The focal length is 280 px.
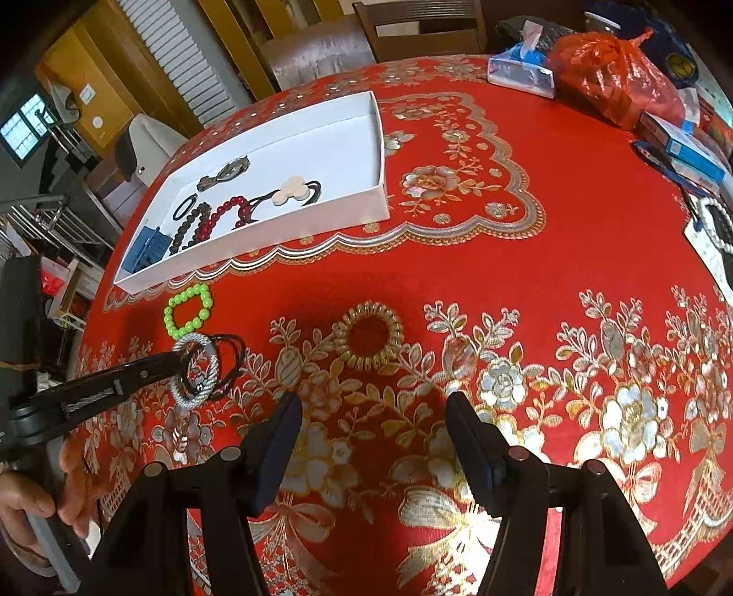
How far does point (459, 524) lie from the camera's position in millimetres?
113

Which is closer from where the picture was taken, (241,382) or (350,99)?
(241,382)

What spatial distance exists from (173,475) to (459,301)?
162mm

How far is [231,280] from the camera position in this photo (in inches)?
8.51

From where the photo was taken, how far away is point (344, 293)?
182 mm

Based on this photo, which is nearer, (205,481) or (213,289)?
(205,481)

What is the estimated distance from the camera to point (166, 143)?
598mm

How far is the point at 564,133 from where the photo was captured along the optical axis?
203mm

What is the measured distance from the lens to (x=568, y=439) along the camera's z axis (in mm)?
115

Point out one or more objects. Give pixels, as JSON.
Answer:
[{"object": "white bead bracelet", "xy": [717, 225]}, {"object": "gold coil hair tie", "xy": [369, 337]}, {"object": "chair", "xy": [412, 27]}]

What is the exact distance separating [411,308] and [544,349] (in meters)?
0.082

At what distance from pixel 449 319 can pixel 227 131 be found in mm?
553

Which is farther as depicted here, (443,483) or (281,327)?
(281,327)

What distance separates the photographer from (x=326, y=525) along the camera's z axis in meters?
0.128

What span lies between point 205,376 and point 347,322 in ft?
0.385

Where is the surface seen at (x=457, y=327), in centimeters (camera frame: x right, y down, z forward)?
(5.0, 0.1, 15.5)

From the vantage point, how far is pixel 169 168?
436 millimetres

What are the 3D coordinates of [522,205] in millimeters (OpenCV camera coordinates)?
(114, -90, 177)
